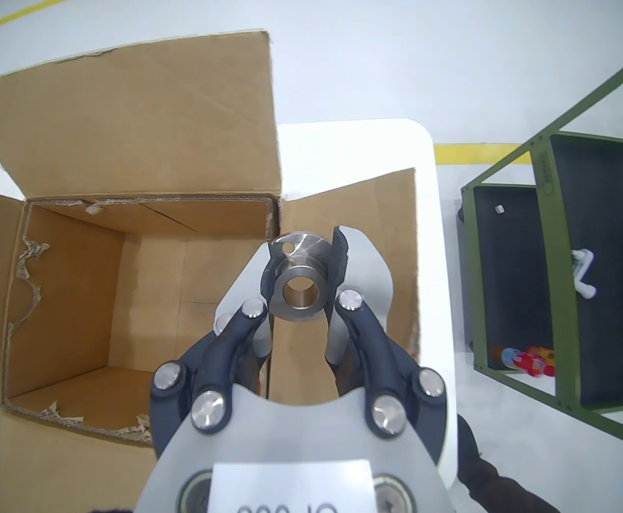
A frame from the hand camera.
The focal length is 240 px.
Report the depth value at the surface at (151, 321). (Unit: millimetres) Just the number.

371

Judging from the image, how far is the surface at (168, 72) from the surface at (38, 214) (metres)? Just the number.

0.258

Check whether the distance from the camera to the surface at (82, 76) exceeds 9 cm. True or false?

true

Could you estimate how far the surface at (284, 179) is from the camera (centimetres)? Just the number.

39.3

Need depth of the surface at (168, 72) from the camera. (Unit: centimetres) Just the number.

16.1

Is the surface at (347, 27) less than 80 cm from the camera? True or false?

false

